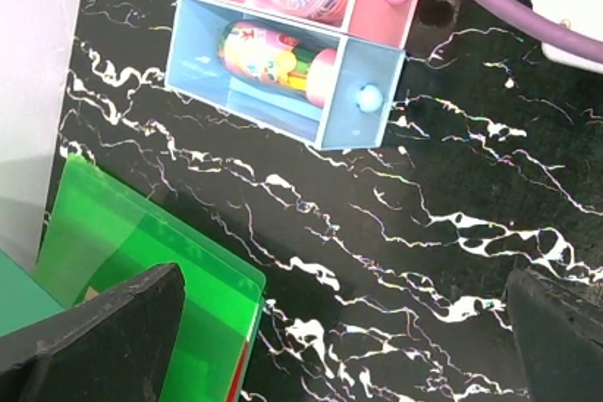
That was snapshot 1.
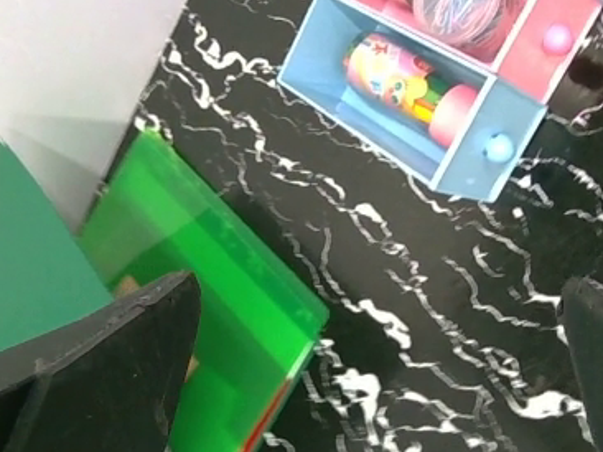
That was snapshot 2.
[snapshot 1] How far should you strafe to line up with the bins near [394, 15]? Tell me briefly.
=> 1.2in to the right, approximately.
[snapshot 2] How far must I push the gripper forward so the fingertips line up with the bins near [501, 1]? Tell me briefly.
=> 11.0in in the pointing direction.
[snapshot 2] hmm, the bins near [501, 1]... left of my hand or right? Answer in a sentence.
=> For the bins near [501, 1], it's right.
